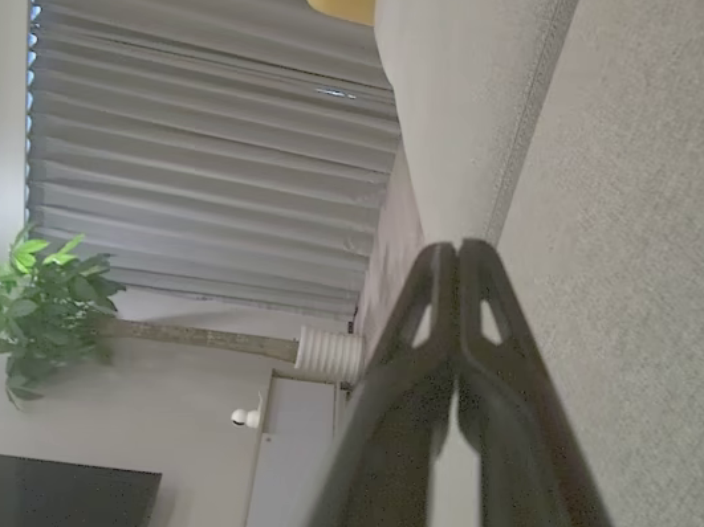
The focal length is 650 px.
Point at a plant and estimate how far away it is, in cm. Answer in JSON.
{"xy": [40, 314], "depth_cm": 312.7}
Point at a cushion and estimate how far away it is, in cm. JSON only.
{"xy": [493, 23], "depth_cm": 61.8}
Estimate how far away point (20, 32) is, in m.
3.301
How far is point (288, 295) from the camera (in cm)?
420.8
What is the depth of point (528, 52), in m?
0.564
